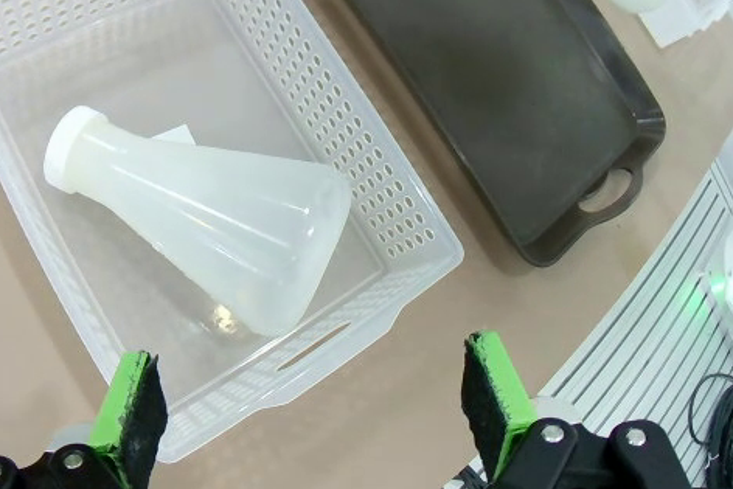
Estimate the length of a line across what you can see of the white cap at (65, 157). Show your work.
Actual span ≈ 4.9 cm
Opposite edges: (53, 185), (87, 108)
Apparent span = √((87 - 53)² + (185 - 108)²) = 84 px
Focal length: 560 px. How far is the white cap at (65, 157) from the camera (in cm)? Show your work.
Distance from the camera = focal length · actual span / apparent span = 560 · 4.9 / 84 = 32.7 cm
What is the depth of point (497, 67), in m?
0.477
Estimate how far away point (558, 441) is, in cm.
8.6
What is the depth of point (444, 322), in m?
0.400
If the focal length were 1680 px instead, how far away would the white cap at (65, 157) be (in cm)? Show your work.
Distance from the camera = focal length · actual span / apparent span = 1680 · 4.9 / 84 = 98.0 cm
